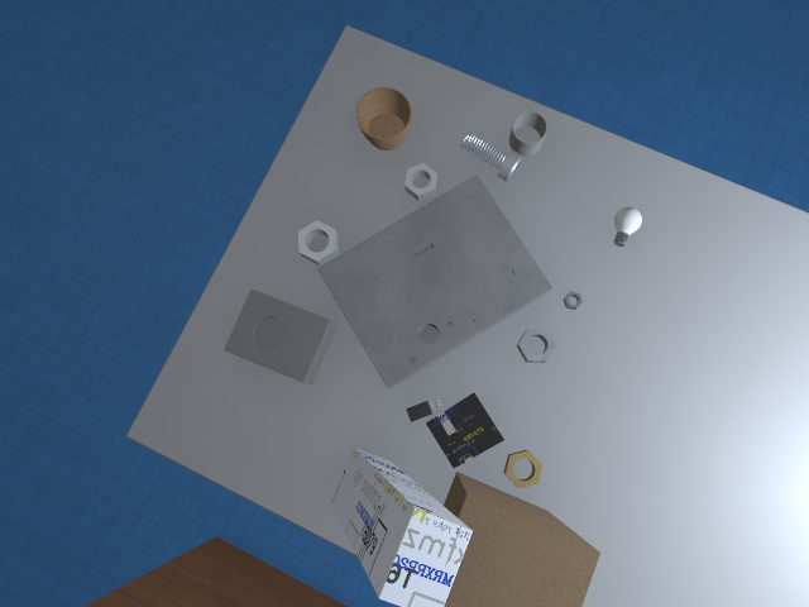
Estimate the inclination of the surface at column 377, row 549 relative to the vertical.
18°.
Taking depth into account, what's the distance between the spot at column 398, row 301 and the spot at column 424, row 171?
6 in.
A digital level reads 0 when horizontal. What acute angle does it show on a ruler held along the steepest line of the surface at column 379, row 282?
0°.
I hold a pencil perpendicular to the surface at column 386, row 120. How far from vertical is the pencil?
1°.
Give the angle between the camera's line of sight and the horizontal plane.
79°.
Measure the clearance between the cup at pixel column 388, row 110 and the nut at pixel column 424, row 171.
1 in.
